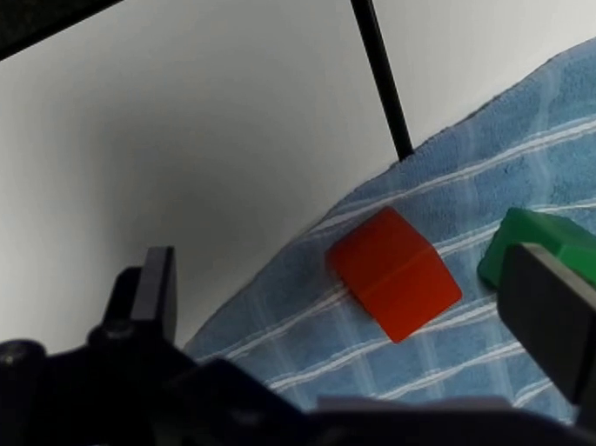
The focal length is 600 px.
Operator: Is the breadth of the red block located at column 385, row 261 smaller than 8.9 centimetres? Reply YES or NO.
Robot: YES
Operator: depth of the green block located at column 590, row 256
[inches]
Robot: Roughly 13.9 inches.
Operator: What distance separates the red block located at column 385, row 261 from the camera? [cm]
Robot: About 33.9 centimetres from the camera.
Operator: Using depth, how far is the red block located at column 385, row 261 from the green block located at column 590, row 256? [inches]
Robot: 5.0 inches or so.
